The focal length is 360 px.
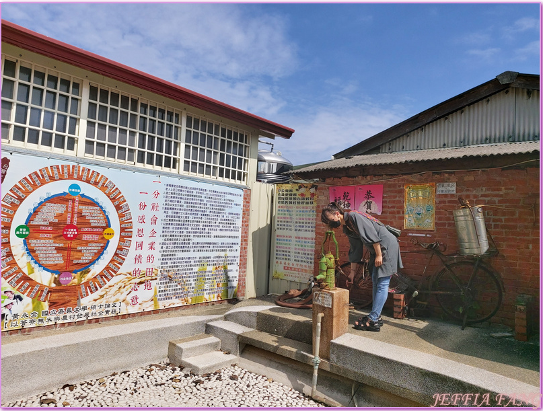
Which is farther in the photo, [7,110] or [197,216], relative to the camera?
[197,216]

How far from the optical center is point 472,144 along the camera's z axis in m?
7.51

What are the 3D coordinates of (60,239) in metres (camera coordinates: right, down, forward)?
(-3.03, 0.49, 5.16)

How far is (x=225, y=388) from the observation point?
15.5 feet

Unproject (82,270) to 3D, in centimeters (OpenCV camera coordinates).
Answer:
(-283, 98, 538)

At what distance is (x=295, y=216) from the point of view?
7.81 meters

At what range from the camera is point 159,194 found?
626 cm

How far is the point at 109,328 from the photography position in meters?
5.24

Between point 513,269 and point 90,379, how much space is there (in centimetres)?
607

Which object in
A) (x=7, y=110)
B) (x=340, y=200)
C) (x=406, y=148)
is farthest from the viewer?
(x=406, y=148)

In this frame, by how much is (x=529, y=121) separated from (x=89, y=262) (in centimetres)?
826

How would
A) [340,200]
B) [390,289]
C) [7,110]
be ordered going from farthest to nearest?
[340,200]
[390,289]
[7,110]

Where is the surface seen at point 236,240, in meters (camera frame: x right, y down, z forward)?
(-0.73, 0.73, 7.52)

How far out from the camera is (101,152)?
569 cm

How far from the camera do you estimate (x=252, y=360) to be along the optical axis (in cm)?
543

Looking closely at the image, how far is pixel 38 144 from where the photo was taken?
16.5 feet

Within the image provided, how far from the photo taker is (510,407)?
3236 mm

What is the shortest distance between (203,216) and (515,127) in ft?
20.8

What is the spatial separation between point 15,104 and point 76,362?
3508 millimetres

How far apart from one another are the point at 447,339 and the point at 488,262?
4.87ft

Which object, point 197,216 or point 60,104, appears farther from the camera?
point 197,216

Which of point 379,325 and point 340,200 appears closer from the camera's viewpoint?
point 379,325

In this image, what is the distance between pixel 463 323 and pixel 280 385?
2753 millimetres
